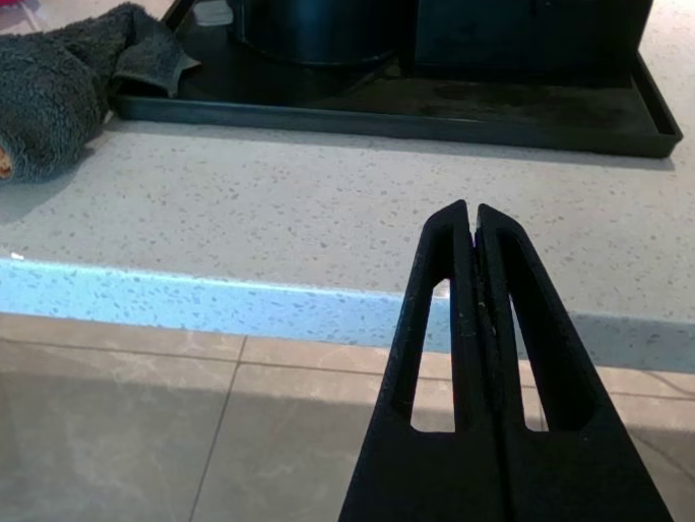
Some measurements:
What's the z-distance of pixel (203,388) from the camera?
134.4 cm.
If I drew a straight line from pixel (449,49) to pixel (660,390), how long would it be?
109.2 cm.
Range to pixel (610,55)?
46.5 cm.
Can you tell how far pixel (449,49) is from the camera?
47.2 cm.
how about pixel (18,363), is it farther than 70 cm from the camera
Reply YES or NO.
YES.
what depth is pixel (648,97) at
44.9 cm.
